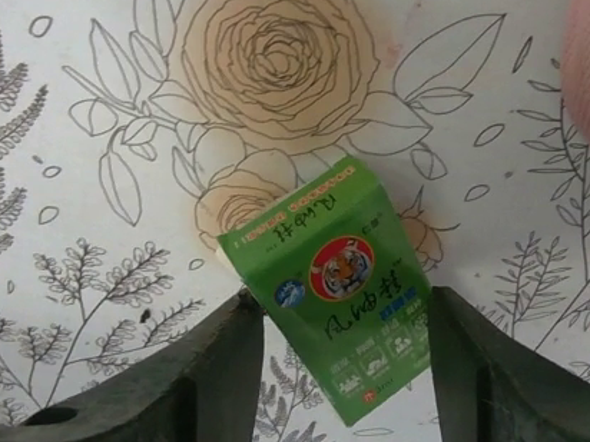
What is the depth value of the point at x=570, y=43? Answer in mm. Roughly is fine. 110 mm
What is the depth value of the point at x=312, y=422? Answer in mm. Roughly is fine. 202 mm
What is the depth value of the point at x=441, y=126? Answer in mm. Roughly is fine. 132 mm
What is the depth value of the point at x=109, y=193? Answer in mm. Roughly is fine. 148 mm
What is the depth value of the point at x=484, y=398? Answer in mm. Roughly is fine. 85 mm
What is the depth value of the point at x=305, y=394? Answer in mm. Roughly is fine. 193 mm
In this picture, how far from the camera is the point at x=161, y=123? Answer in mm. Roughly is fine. 136 mm
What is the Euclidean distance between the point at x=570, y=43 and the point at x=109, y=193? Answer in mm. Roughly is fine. 105 mm
